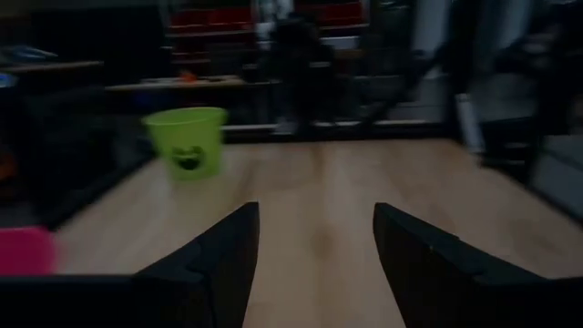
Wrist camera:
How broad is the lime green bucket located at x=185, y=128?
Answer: Probably around 12.4 cm.
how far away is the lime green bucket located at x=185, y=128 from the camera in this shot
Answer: 53.5 cm or so.
